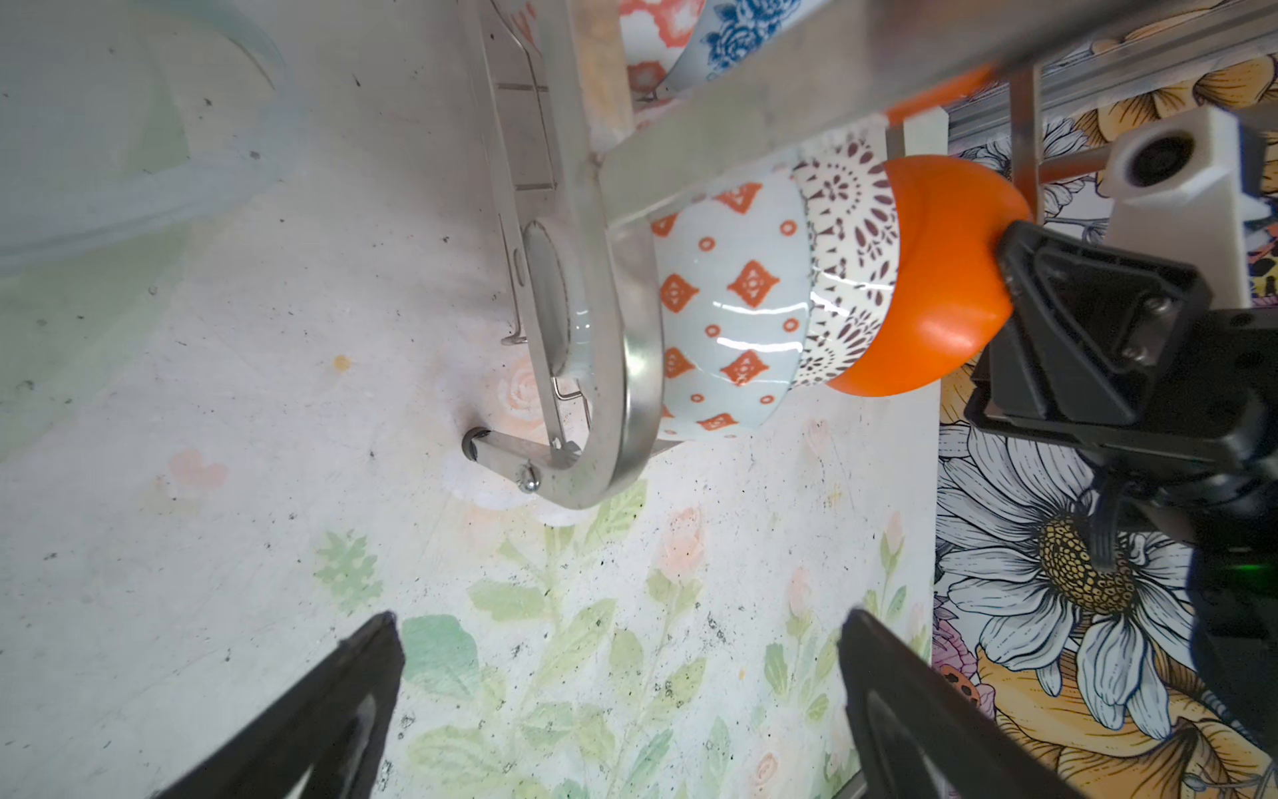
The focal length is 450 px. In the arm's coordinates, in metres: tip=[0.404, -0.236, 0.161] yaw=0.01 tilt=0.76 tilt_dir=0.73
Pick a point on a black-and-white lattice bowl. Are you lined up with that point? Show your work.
Black-and-white lattice bowl: at (847, 264)
Spot straight below the gripper: (436, 501)
Offset right in the picture ≈ 0.093 m
Offset up in the picture ≈ 0.088 m
Picture right, in the arm's axes = (cos(yaw), sin(yaw)) = (cos(0.01), sin(0.01)) = (1.000, 0.010)
Picture up, in the arm's axes = (-sin(yaw), cos(yaw)) = (-0.010, 1.000)
Move = offset right * picture right + offset up * picture up = 0.093 * (1.000, 0.010) + 0.088 * (-0.010, 1.000) = (0.092, 0.089) m
Goal = tip + move = (0.404, -0.236) + (0.092, 0.089) = (0.496, -0.147) m
Distance to move = sqrt(0.092^2 + 0.089^2) = 0.128 m
Lined up (within 0.02 m)? 0.128 >= 0.02, so no
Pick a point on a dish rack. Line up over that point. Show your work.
Dish rack: at (613, 290)
Spot straight below the gripper: (436, 501)
Offset right in the picture ≈ -0.003 m
Offset up in the picture ≈ 0.069 m
Picture right, in the arm's axes = (cos(yaw), sin(yaw)) = (cos(0.01), sin(0.01)) = (1.000, 0.010)
Picture up, in the arm's axes = (-sin(yaw), cos(yaw)) = (-0.010, 1.000)
Move = offset right * picture right + offset up * picture up = -0.003 * (1.000, 0.010) + 0.069 * (-0.010, 1.000) = (-0.004, 0.069) m
Goal = tip + move = (0.404, -0.236) + (-0.004, 0.069) = (0.400, -0.167) m
Distance to move = sqrt((-0.004)^2 + 0.069^2) = 0.069 m
Lined up before moving (within 0.02 m)? 0.069 >= 0.02, so no
